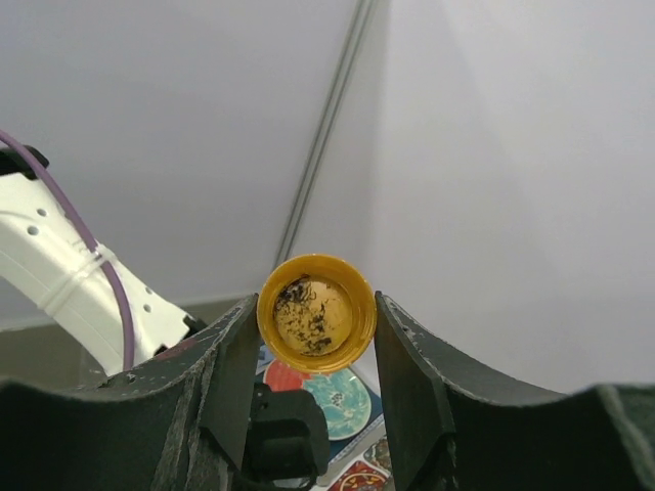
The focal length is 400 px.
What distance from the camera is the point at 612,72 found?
575 millimetres

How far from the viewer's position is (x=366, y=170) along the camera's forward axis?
916mm

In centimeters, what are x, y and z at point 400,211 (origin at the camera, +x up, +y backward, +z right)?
(8.0, -85.5, 15.6)

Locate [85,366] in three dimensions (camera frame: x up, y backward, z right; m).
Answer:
(-0.201, -0.678, -0.413)

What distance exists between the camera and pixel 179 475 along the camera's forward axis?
67mm

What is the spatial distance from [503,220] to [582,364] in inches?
10.24

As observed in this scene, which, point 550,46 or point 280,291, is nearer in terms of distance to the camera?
point 280,291

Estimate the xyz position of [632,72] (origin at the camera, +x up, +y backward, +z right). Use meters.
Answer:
(0.249, -0.558, 0.430)

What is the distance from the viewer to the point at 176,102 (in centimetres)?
74.7

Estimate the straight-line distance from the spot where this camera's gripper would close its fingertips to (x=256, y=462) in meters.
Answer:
0.245

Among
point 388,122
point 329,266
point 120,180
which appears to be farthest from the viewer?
point 388,122

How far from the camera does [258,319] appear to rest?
5.21 inches

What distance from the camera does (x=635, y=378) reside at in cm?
56.8

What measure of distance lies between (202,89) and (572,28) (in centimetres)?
63.7

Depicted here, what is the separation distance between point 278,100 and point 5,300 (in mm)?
664

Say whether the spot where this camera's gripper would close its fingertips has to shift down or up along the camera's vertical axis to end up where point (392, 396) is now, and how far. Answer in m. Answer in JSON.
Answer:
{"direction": "down", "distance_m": 0.020}

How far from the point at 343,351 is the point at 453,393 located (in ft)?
0.233

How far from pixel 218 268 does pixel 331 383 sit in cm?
40.8

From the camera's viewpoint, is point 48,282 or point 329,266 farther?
point 48,282

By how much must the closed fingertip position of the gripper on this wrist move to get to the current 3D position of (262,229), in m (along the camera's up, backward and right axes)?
(0.070, -0.892, -0.164)

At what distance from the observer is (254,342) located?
0.131 meters

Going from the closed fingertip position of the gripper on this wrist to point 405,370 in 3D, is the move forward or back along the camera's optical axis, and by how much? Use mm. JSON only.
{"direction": "back", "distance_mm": 56}

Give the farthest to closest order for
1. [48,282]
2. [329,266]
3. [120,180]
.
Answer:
[120,180], [48,282], [329,266]

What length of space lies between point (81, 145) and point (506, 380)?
2.591 ft

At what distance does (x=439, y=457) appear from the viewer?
0.068 metres

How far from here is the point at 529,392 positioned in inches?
2.60

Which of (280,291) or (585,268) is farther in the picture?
(585,268)
